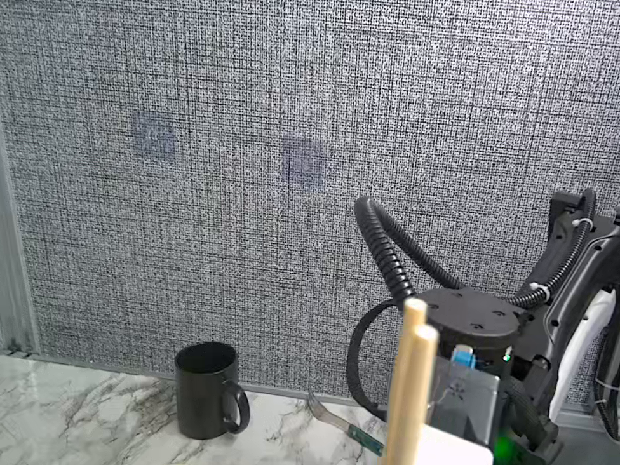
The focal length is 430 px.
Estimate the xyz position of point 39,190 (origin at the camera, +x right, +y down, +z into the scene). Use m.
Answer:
(-0.429, -0.060, 0.752)

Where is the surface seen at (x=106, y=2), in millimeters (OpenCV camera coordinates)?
(-279, -300, 656)

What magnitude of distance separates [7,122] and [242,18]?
409 mm

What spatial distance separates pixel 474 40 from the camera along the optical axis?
0.56 meters

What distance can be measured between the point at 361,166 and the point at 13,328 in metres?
0.66

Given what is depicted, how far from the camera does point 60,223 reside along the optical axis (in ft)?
2.49

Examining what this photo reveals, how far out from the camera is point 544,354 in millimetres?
303

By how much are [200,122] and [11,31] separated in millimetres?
299

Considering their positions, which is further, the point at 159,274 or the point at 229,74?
the point at 159,274

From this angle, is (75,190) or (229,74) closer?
(229,74)

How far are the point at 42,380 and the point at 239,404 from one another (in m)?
0.34

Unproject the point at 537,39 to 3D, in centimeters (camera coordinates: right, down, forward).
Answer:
(30.1, -23.7, 54.1)

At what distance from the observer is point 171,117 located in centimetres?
67.6

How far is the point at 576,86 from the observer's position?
543 mm

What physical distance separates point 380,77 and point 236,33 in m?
0.21

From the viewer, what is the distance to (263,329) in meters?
0.73

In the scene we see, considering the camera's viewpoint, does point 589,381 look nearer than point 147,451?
No

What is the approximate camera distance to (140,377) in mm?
693

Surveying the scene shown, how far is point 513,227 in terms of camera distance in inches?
23.65

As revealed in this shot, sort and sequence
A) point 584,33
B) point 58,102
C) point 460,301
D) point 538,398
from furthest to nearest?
1. point 58,102
2. point 584,33
3. point 538,398
4. point 460,301

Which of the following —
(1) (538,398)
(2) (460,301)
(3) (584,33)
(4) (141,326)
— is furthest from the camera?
(4) (141,326)

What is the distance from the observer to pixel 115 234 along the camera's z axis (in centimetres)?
74.4

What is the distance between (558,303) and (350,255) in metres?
0.36
